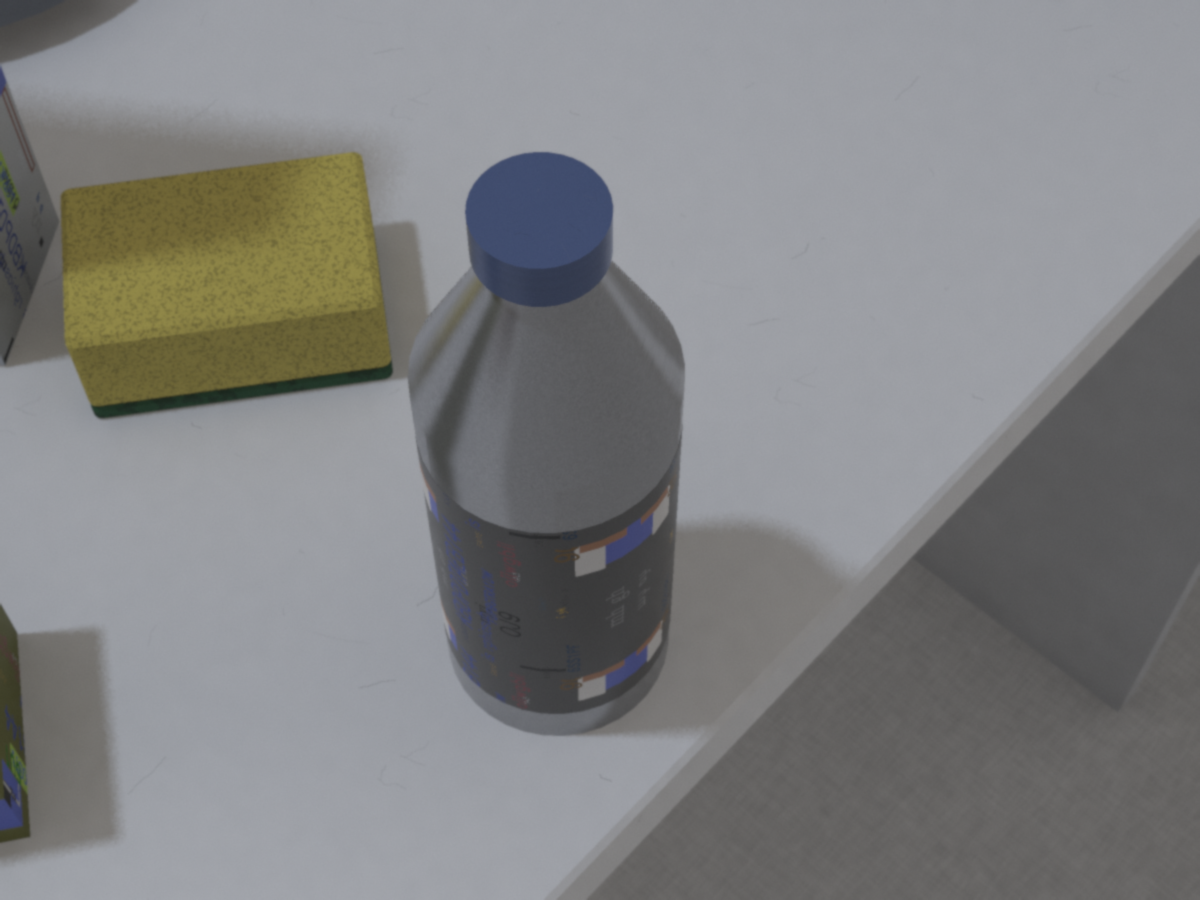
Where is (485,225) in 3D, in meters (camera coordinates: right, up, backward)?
(-0.023, 0.045, -0.398)

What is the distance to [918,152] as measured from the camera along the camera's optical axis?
658 millimetres

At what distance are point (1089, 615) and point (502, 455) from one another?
3.071 ft

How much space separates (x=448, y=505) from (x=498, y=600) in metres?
0.036

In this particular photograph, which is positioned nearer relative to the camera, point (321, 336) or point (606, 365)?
point (606, 365)

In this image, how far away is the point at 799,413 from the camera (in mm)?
604

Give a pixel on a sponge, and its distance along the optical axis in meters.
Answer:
(223,285), 0.579 meters

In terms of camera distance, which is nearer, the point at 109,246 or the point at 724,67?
the point at 109,246

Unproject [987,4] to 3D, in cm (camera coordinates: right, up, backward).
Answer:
(13.5, 15.6, -69.3)

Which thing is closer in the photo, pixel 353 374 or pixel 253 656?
pixel 253 656

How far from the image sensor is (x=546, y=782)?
0.542 m

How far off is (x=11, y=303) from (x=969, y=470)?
29.8cm

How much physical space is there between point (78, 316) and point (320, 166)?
86mm

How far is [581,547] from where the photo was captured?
45.8cm

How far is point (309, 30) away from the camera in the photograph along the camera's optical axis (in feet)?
2.254

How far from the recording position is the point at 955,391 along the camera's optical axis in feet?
1.995

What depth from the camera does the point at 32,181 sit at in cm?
61.5

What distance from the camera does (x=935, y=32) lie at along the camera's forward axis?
2.250 feet
